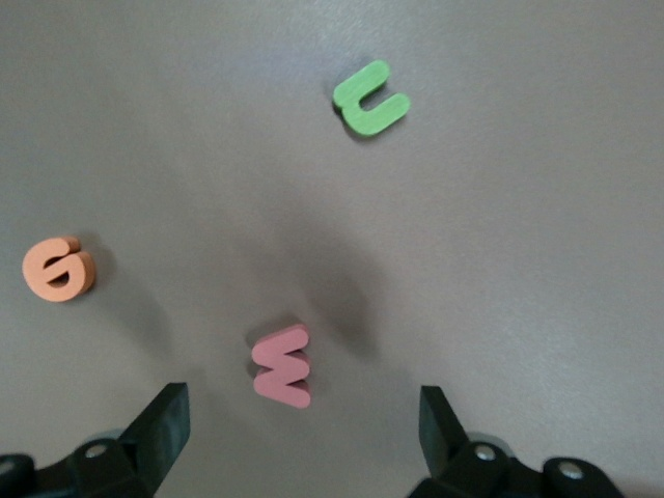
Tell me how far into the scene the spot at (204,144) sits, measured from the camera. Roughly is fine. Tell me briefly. The spot at (204,144) sits 6 inches from the camera.
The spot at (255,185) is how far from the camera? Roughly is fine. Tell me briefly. The distance from the camera to the spot at (255,185) is 7 inches.
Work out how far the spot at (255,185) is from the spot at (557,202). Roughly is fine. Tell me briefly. Measured in 3D, the distance from the spot at (255,185) to the spot at (557,202) is 5 inches.
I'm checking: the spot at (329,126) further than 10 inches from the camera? no
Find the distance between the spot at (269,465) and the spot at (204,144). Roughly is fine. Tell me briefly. A string stretched from the spot at (269,465) to the spot at (204,144) would measure 6 inches.
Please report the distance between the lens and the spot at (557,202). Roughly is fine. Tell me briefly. The range from the camera to the spot at (557,202) is 7 inches.
